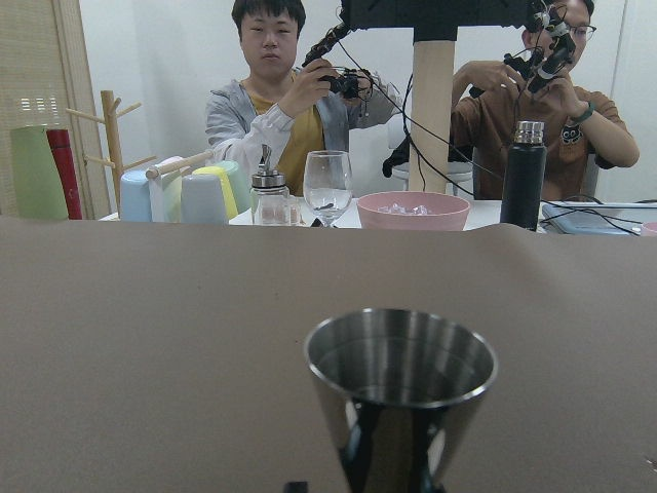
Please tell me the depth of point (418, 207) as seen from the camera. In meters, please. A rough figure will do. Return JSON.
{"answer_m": 0.90}
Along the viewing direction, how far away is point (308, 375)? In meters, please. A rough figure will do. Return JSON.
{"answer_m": 0.32}
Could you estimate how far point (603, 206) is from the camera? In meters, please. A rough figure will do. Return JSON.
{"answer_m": 1.06}
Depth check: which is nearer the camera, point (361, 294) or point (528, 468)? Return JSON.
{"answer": "point (528, 468)"}
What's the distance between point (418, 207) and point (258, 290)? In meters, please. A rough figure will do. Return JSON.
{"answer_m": 0.52}
